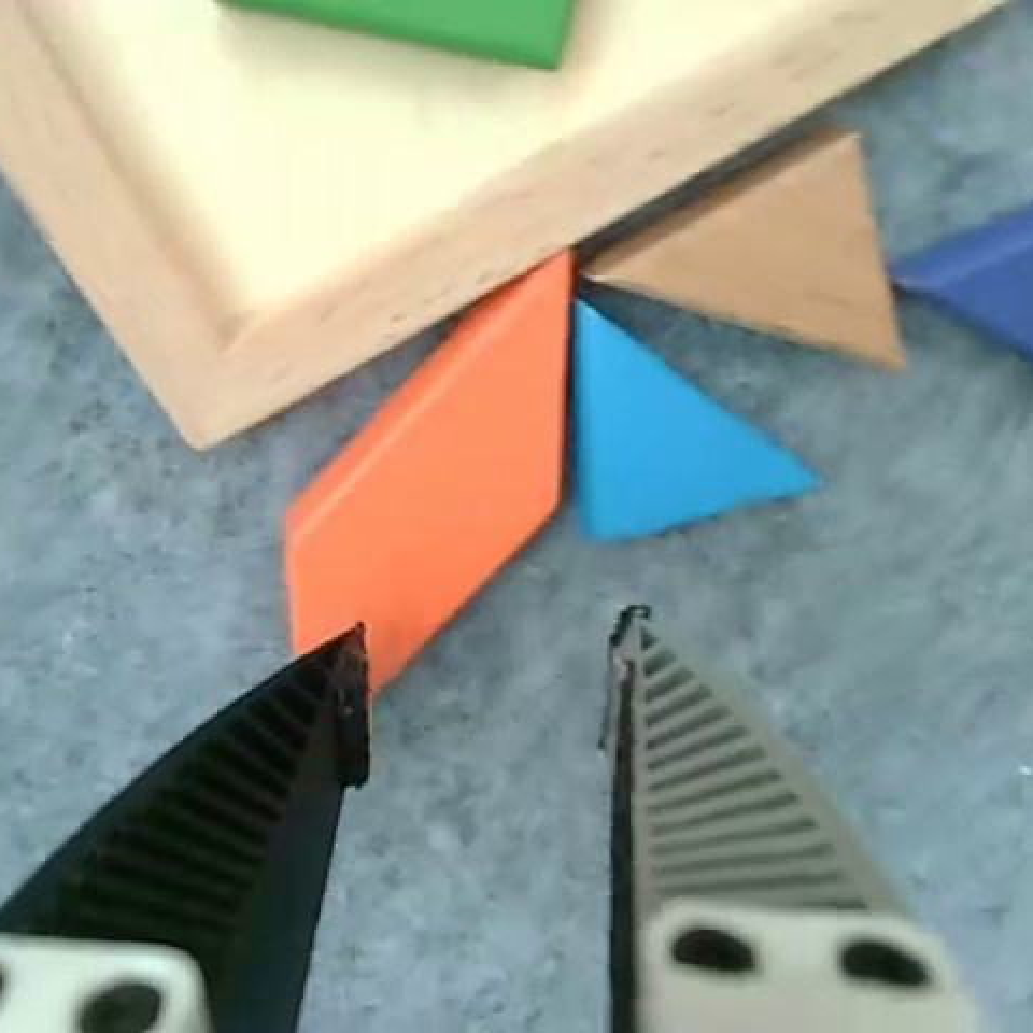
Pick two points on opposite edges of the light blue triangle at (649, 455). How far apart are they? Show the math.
Real size ≈ 2.3 cm
Endpoints: (592, 534), (698, 390)
Size in pixels = √((698 − 592)² + (534 − 390)²) = 179 px
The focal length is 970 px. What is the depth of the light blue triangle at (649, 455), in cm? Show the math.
Distance from the camera = focal length × real size / size in pixels = 970 × 2.3 / 179 = 12.5 cm
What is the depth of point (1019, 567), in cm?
16.4
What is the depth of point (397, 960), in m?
0.17
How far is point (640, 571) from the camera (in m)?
0.15
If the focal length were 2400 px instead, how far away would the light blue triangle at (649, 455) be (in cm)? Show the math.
Distance from the camera = focal length × real size / size in pixels = 2400 × 2.3 / 179 = 30.8 cm
